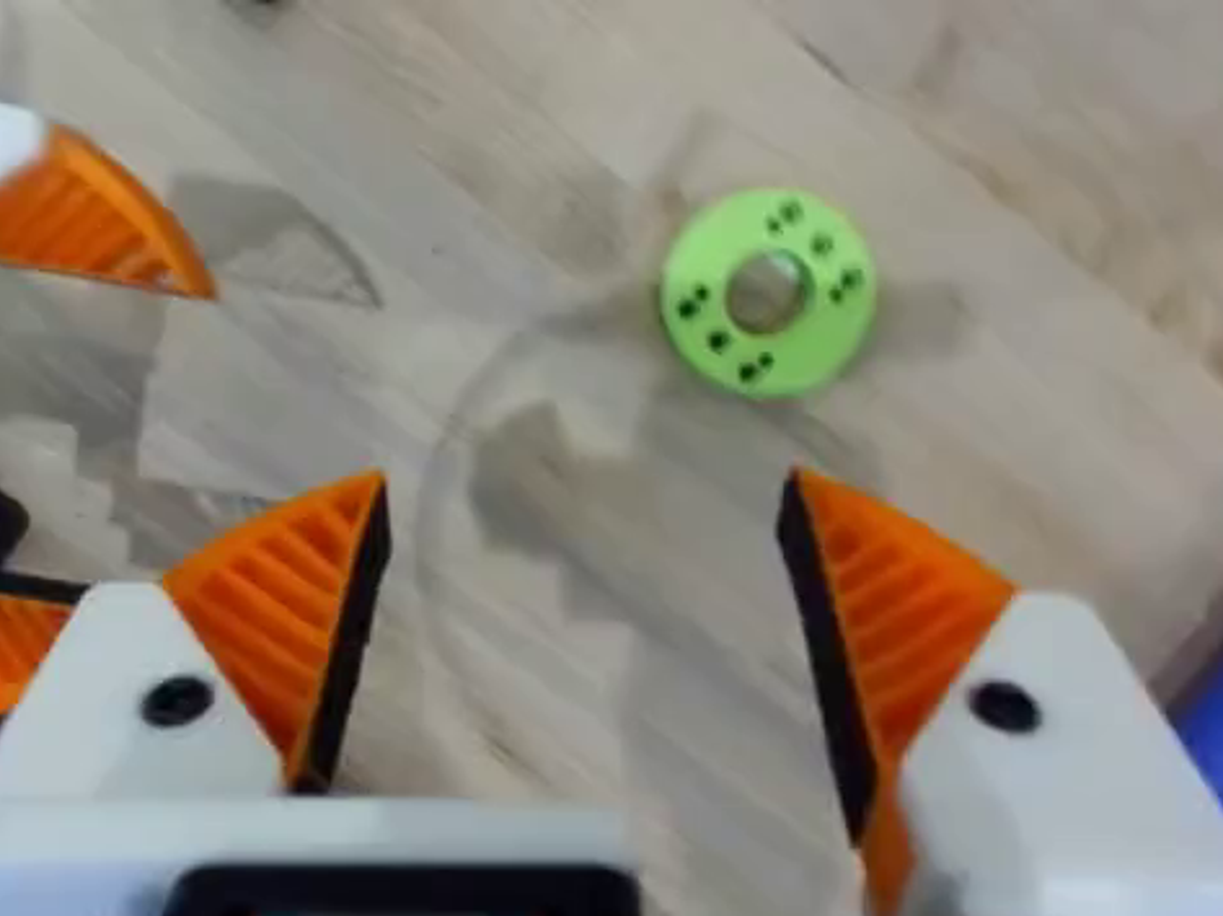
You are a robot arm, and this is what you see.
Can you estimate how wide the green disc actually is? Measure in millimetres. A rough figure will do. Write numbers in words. eighty-eight millimetres
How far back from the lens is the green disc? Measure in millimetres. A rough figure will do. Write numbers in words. four hundred fourteen millimetres
